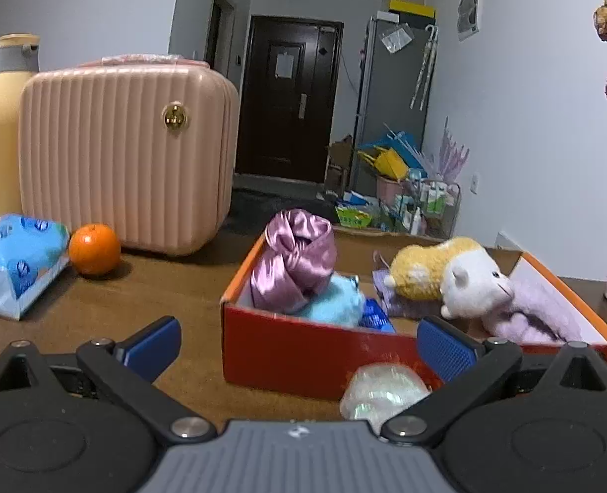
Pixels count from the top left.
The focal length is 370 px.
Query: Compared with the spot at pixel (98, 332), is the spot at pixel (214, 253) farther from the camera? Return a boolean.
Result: True
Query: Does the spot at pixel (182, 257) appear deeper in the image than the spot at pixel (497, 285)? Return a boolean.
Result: True
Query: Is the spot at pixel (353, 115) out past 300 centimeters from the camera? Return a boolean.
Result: True
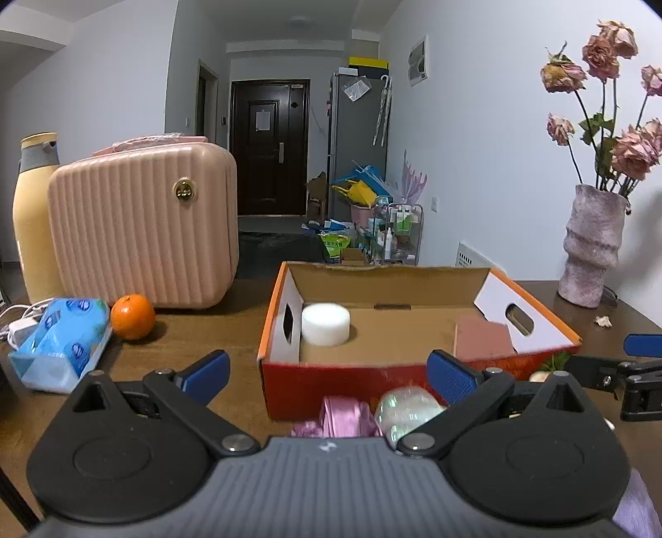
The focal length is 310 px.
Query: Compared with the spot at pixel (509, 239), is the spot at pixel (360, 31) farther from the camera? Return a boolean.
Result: True
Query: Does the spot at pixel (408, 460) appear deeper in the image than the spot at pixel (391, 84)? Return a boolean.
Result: False
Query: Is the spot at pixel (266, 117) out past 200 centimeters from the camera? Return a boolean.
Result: True
